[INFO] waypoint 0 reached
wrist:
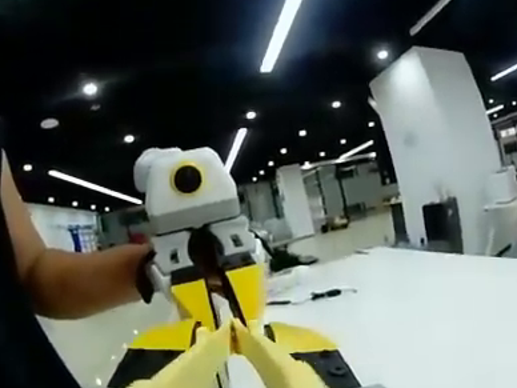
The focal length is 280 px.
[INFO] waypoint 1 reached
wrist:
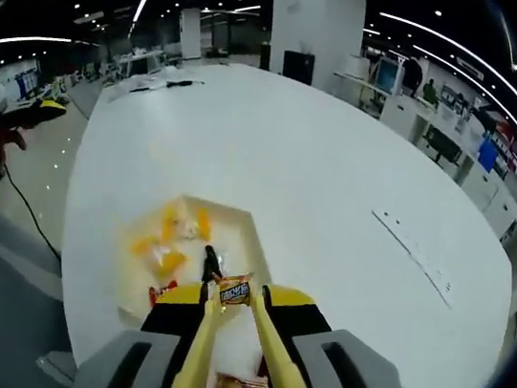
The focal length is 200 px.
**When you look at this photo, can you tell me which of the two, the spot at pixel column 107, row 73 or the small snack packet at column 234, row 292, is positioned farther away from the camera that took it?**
The spot at pixel column 107, row 73

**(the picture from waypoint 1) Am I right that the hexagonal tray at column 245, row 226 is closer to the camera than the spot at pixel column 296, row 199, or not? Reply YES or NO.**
YES

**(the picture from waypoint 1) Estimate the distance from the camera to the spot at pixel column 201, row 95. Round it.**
Approx. 0.8 m

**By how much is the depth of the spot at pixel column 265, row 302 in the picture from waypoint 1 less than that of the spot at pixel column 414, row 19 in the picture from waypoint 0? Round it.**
2.2 m

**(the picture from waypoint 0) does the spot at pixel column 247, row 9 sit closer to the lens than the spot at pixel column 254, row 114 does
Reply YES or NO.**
YES

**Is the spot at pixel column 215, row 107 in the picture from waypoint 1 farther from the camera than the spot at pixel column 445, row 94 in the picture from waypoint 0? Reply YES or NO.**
NO

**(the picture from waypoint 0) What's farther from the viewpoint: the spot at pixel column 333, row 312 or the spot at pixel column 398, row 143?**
The spot at pixel column 398, row 143

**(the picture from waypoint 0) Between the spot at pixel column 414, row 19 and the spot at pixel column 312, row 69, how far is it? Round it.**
Approx. 1.4 m

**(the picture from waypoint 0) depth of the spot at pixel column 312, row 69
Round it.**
Approx. 3.2 m

